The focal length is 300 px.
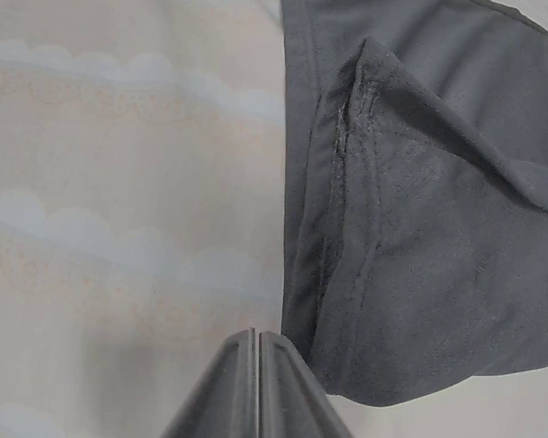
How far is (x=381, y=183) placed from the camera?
0.123 m

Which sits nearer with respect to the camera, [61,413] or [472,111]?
[61,413]

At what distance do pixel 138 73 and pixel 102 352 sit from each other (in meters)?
0.117

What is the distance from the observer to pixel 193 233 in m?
0.109

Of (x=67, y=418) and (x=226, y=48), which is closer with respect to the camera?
(x=67, y=418)

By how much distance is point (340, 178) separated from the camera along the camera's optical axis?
0.121 meters

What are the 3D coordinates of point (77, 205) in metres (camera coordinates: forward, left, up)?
(0.101, 0.075, 0.004)

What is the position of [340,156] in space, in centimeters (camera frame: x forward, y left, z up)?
(12.4, -2.8, 2.6)

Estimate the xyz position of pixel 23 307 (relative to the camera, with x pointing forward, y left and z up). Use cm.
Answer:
(8.8, 9.0, -3.5)

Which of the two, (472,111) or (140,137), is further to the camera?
(472,111)

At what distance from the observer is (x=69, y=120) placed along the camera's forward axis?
0.108 m

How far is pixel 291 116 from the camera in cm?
12.7

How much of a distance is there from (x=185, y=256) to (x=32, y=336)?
0.213 feet

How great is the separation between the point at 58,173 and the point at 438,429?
0.629 feet

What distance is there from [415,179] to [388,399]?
0.091 metres

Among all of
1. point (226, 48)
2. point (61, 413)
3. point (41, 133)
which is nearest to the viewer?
point (61, 413)

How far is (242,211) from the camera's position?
0.116 m

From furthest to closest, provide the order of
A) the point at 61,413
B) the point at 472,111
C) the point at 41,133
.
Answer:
the point at 472,111 > the point at 41,133 > the point at 61,413

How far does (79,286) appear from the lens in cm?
9.5

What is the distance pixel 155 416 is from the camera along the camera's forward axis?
0.299 ft

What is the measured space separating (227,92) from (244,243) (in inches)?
2.72

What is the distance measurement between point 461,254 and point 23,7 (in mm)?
271

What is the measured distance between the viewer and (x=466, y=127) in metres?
0.127
